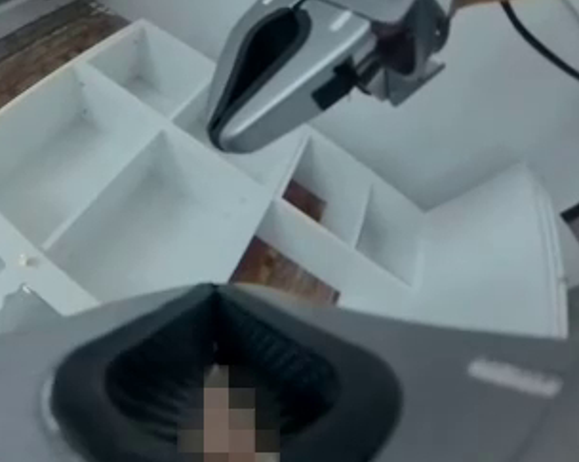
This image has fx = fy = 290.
Q1. What's the range from the camera to the spot at pixel column 324, row 128? Answer in mm. No need to be exact. Answer in JSON.
A1. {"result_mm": 1200}

Q2. Along the viewing direction, how far away is the spot at pixel column 240, row 299? Answer in mm. No need to be exact. Answer in JSON.
A2. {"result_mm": 107}

Q3. Next, the distance between the spot at pixel column 33, row 139 and the spot at pixel column 324, row 128. Answer in mm. No need to be exact. Answer in JSON.
A3. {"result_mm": 1101}

Q4. Give me the range from the camera to the spot at pixel column 393, row 113. Answer in mm. No need to be exact. Answer in JSON.
A4. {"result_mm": 1045}

Q5. Tell which is farther away: the spot at pixel column 256, row 113 or the spot at pixel column 6, row 90. Answer in JSON.
A5. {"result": "spot at pixel column 6, row 90"}

